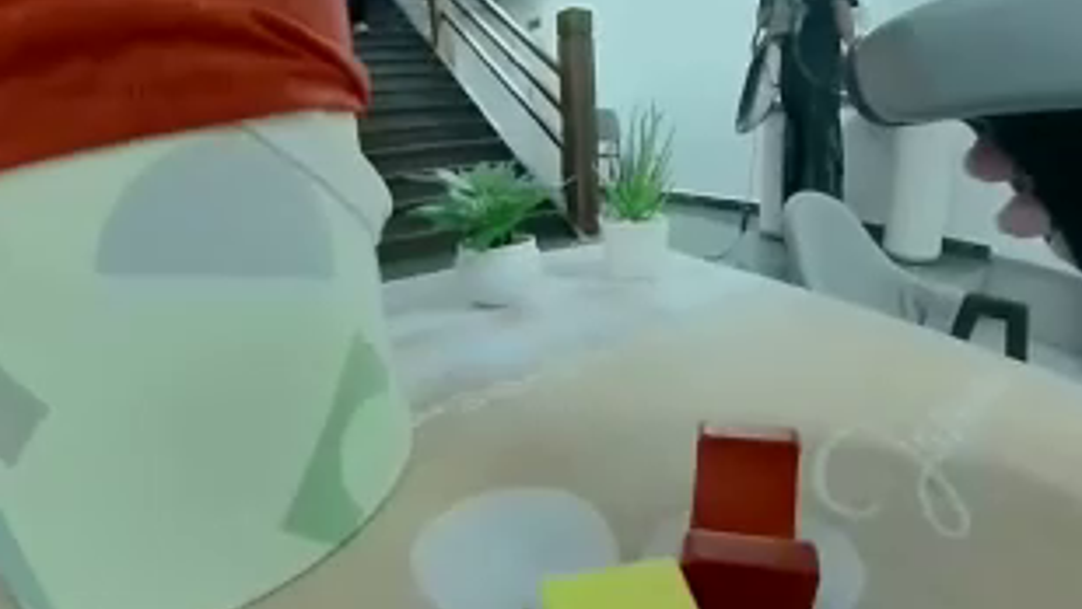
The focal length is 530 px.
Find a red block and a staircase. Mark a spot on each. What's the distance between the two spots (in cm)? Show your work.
Red block: pixel (744, 470), depth ≈ 14.8 cm
Staircase: pixel (418, 127), depth ≈ 317.5 cm
Difference across the image ≈ 207.5 cm
Depth difference = 317.5 - 14.8 = 302.7 cm
Straight-line distance = sqrt(difference across the image^2 + depth difference^2) = sqrt(207.5^2 + 302.7^2) = 367.0 cm
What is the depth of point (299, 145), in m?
0.12
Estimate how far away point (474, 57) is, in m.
3.59
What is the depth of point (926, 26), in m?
0.09
